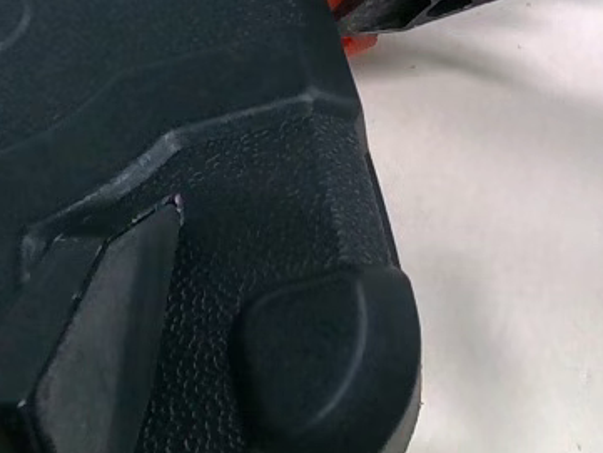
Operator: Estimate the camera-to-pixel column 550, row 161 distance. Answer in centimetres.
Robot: roughly 17.6cm
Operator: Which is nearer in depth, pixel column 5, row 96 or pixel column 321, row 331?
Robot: pixel column 321, row 331
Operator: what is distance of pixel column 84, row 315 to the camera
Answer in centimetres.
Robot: roughly 7.2cm
